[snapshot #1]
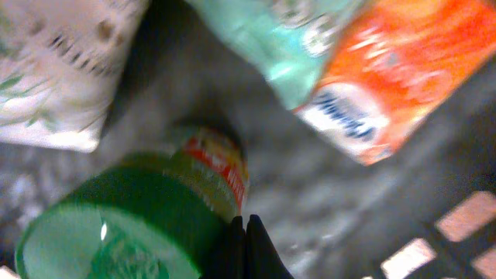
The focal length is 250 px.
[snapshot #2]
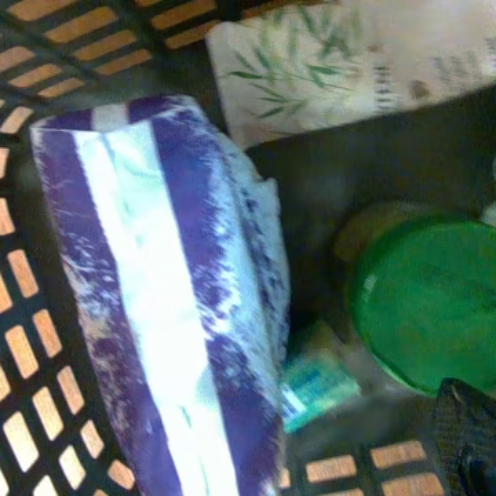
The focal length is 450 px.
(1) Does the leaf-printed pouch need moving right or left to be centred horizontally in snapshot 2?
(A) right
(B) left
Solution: B
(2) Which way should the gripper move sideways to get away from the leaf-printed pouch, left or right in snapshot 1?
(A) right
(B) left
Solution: A
